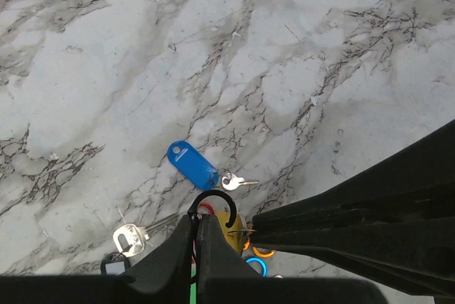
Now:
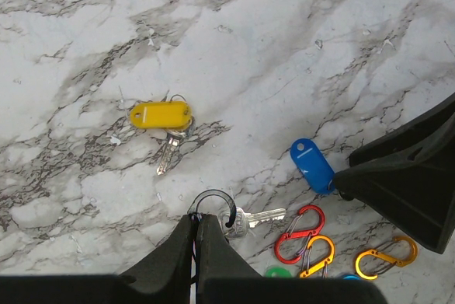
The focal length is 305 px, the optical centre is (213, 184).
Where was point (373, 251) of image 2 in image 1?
hidden
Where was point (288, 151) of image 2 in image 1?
[165, 156]
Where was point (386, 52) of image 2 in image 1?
[236, 44]
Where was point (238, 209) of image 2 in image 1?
[130, 225]
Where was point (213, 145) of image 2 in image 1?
[89, 169]
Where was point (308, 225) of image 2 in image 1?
hidden
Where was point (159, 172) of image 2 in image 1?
[39, 208]
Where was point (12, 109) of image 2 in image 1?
out of view
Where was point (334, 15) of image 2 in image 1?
[180, 17]
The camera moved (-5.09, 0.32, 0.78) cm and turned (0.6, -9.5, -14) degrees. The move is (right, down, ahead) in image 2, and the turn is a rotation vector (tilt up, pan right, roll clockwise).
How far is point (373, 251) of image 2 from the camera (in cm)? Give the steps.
Match in image 1: hidden, so can't triangulate
Depth ≈ 23.6 cm
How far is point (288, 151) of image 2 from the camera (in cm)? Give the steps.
Match in image 1: (165, 156)
Lens distortion: small
Without the rotation = (165, 156) rotated by (-0.6, 9.5, 14) degrees = (223, 155)
Disparity in x = 223 - 288 = -65 px
Pixels from centre = 223 - 213 = 10 px
Depth = (focal length · move right - pixels from centre · move ahead) / disparity = (305 · (-5.09) - 10 · 0.78) / (-65) = (-1552.45 - 7.8) / (-65) = -1560.25 / (-65) = 24.0 cm
